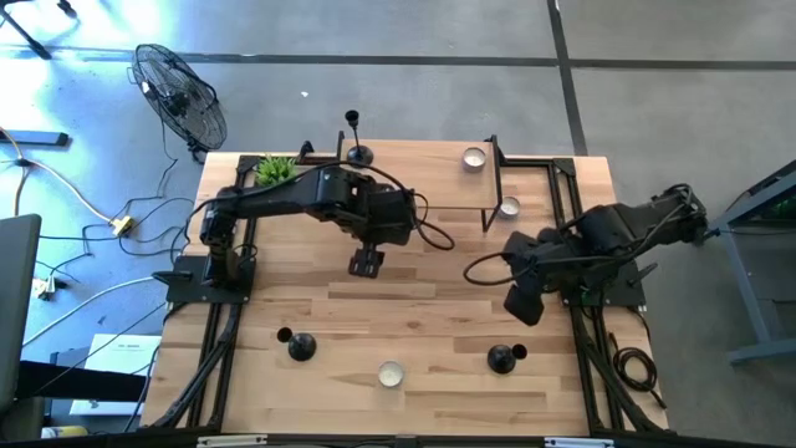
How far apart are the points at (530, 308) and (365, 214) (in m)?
0.310
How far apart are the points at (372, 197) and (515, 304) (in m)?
0.289
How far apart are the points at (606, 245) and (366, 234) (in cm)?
37.2
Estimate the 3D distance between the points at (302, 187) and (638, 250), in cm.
65.1
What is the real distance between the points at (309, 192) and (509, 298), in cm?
36.6
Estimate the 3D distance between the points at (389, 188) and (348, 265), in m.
0.163
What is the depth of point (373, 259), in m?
0.717
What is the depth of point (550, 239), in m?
0.716
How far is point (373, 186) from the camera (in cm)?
75.7
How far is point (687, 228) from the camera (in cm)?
64.1
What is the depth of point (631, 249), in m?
0.528
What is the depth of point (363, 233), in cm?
68.3
